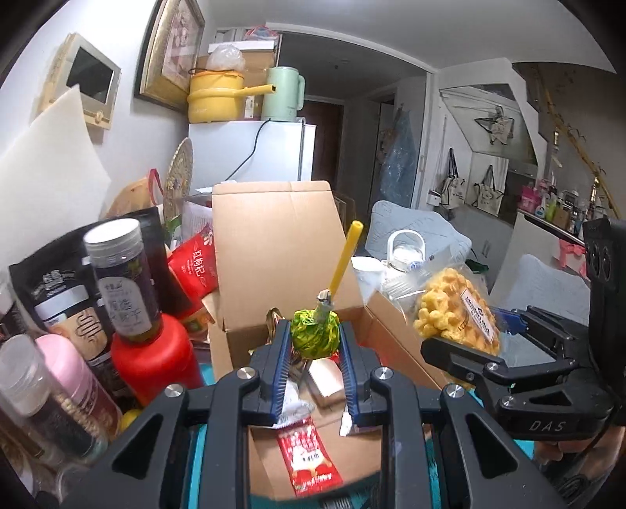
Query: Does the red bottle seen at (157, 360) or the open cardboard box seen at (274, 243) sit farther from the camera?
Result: My answer is the open cardboard box.
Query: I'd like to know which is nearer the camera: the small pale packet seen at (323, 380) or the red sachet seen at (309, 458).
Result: The red sachet.
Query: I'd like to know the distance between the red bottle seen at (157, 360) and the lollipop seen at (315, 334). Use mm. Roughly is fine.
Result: It's about 187 mm.
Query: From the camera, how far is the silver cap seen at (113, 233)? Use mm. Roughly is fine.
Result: That's 148 mm.
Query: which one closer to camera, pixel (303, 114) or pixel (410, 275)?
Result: pixel (410, 275)
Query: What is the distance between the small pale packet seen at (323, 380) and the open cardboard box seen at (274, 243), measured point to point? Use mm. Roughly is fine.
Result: It comes to 223 mm.
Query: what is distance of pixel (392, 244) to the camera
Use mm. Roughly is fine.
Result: Depth: 527 mm.
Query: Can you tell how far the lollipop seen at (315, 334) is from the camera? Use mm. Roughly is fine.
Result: Its depth is about 103 mm.
